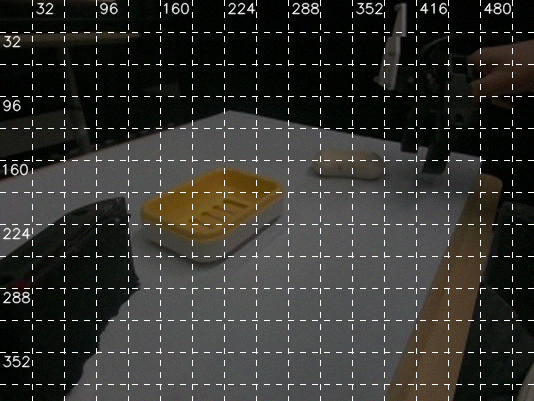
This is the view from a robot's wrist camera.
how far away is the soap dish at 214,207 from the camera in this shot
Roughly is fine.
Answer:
It's 15 inches away.
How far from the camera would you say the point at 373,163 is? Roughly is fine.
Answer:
Roughly 19 inches.
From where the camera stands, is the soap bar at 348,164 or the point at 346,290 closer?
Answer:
The point at 346,290 is closer.
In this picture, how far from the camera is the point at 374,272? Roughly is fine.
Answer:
I'd estimate 12 inches.
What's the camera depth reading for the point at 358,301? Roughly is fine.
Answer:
Its depth is about 11 inches.
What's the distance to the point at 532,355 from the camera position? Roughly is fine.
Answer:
Looks like 11 inches.
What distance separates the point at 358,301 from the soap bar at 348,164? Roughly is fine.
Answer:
The distance is about 9 inches.
